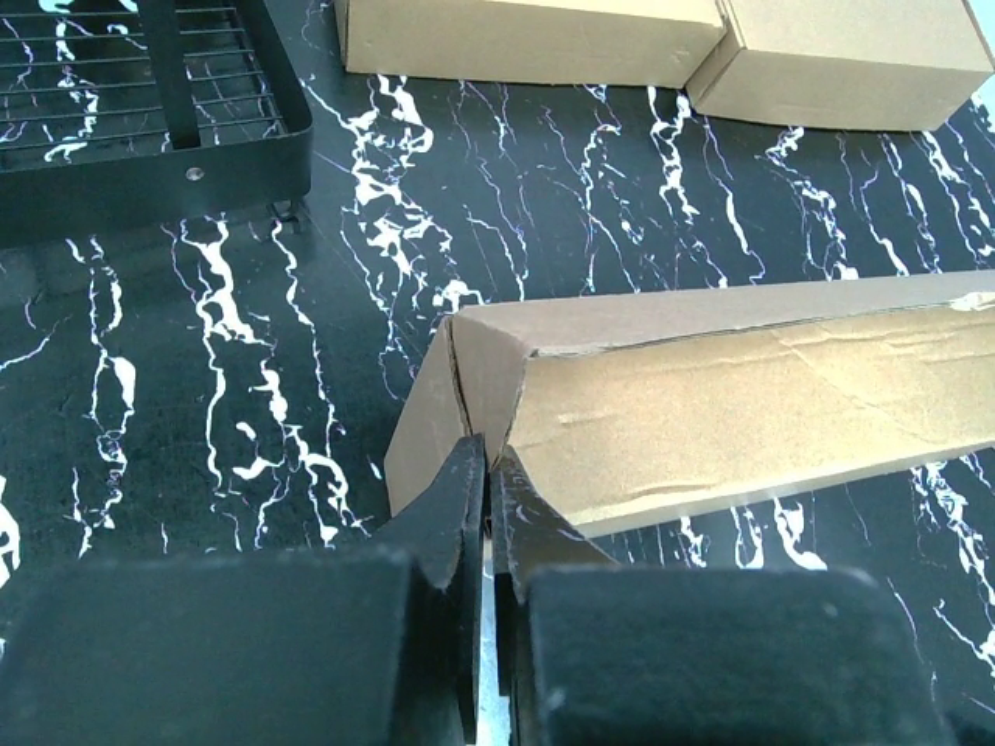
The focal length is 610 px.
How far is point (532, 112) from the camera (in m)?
0.427
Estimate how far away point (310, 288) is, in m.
0.344
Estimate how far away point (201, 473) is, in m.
0.300
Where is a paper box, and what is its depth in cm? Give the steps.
Pixel: (627, 42)
Opposite edges: (341, 43), (715, 43)
Span in the image = 715 - 341 = 374 px
Actual span ~ 26.2 cm
Distance from the camera = focal length * actual span / span in the image = 610 * 26.2 / 374 = 42.7 cm
